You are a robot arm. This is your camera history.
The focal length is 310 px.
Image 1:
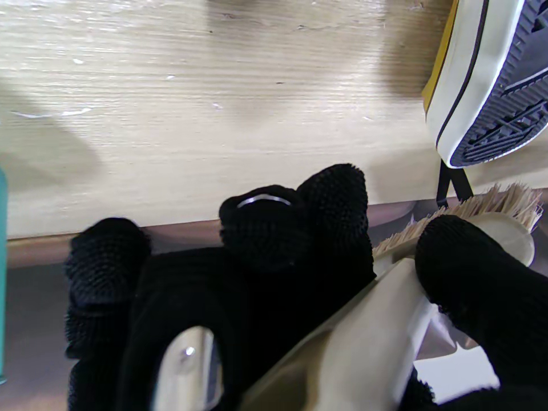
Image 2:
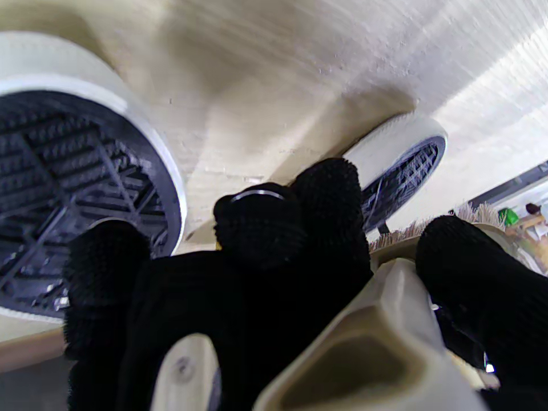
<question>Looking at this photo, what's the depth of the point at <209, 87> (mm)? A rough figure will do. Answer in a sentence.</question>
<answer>The z-distance from the camera to the point at <209, 87> is 137 millimetres.</answer>
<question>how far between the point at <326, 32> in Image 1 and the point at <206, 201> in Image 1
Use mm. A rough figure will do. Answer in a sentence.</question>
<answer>The distance from the point at <326, 32> in Image 1 to the point at <206, 201> in Image 1 is 229 millimetres.</answer>
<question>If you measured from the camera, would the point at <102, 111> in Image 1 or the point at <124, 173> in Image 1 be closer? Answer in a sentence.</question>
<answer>Looking at the point at <102, 111> in Image 1 and the point at <124, 173> in Image 1, the camera sits closer to the point at <102, 111> in Image 1.</answer>
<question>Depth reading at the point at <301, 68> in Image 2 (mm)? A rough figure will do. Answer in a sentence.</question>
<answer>In camera coordinates, the point at <301, 68> in Image 2 has a depth of 150 millimetres.</answer>
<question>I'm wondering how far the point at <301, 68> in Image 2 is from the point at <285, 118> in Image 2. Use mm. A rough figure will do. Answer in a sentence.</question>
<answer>From the point at <285, 118> in Image 2 to the point at <301, 68> in Image 2 it is 36 millimetres.</answer>
